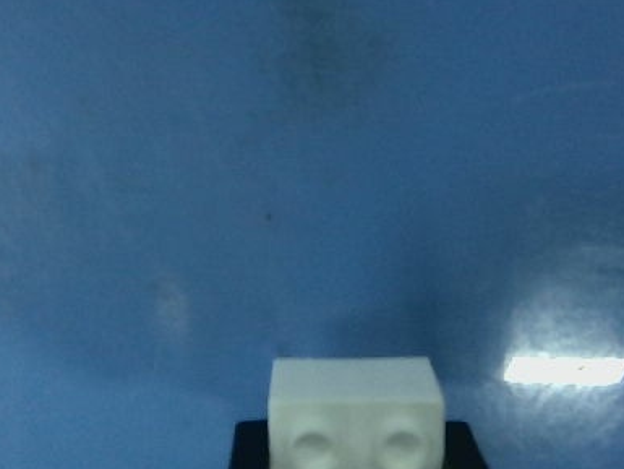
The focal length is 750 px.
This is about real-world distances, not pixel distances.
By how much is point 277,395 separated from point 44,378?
6.5 cm

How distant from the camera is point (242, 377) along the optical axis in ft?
0.563

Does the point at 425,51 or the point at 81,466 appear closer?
the point at 425,51

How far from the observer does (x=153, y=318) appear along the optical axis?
16.9cm

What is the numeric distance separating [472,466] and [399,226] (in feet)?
0.173

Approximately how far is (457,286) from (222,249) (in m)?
0.052

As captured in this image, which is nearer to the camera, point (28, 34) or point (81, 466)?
point (28, 34)

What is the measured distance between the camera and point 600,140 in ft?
0.525

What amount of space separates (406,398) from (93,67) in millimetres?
93

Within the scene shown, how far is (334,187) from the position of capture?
162 millimetres

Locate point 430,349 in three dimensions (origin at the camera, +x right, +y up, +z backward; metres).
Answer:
(0.026, -0.026, -0.169)

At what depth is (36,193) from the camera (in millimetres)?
164

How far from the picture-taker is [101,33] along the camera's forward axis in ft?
0.513

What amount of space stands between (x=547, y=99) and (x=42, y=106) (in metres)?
0.108

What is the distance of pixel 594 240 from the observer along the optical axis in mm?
164

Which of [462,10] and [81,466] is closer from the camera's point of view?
[462,10]

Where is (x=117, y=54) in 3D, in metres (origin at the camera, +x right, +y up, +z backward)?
(-0.041, 0.038, -0.157)

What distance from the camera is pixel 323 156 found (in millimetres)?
161

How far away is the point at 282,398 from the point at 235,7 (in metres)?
0.080

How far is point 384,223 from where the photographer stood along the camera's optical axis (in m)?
0.164

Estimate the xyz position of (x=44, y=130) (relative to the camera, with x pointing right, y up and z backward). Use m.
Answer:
(-0.058, 0.022, -0.161)
